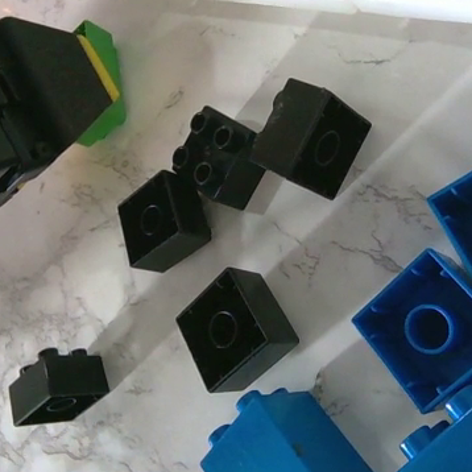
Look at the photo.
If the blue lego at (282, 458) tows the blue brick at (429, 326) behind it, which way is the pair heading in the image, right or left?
left

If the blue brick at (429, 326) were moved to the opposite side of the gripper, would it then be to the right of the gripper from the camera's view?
no

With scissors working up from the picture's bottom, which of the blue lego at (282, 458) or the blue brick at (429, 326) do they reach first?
the blue lego

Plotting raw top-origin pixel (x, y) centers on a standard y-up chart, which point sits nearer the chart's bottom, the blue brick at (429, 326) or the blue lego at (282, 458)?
the blue brick

